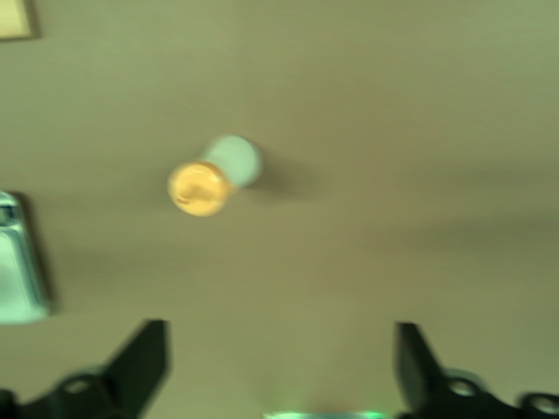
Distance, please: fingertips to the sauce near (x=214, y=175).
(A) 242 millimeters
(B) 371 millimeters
A
